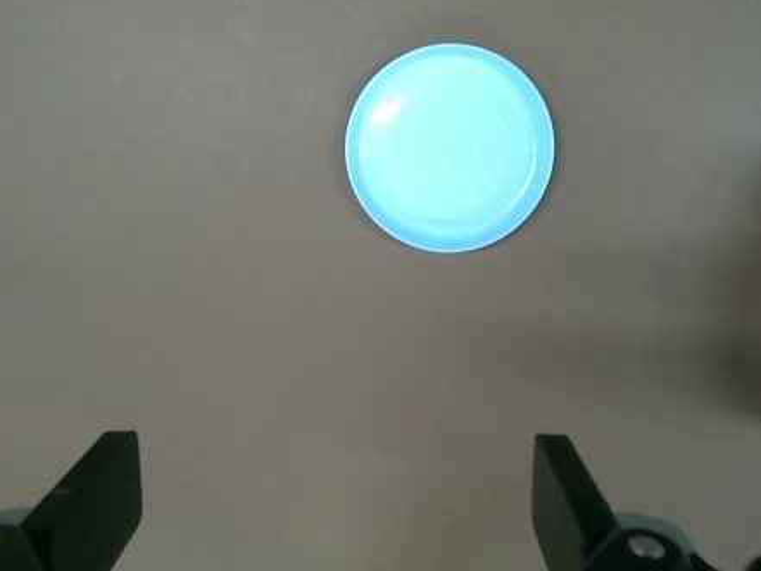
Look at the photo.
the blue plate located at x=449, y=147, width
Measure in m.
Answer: 0.187
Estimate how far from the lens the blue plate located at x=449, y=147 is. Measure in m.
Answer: 0.609
